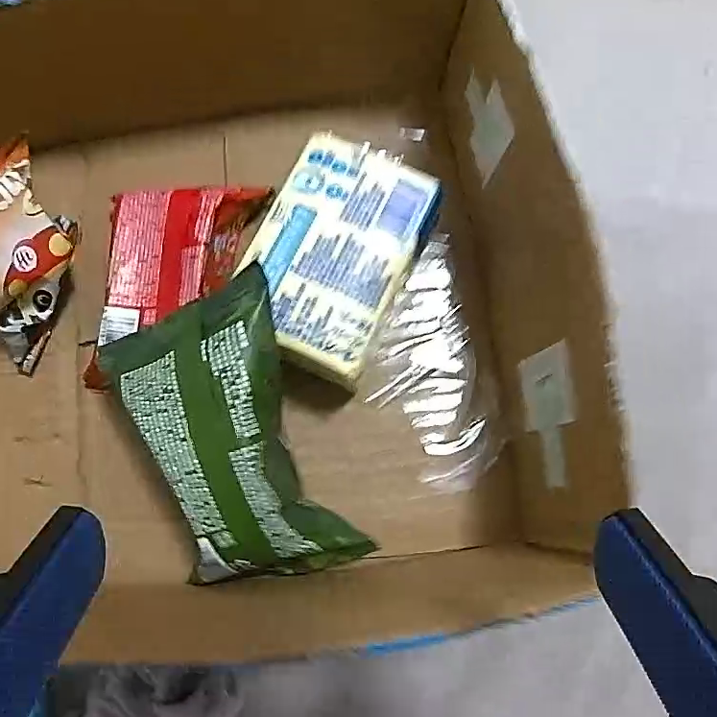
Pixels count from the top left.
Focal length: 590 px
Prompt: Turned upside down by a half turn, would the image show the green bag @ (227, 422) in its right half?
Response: Yes

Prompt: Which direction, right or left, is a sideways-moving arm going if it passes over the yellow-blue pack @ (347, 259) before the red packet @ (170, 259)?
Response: Left

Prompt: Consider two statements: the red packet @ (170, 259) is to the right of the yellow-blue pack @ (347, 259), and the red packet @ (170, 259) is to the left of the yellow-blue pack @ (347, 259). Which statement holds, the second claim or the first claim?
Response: The second claim

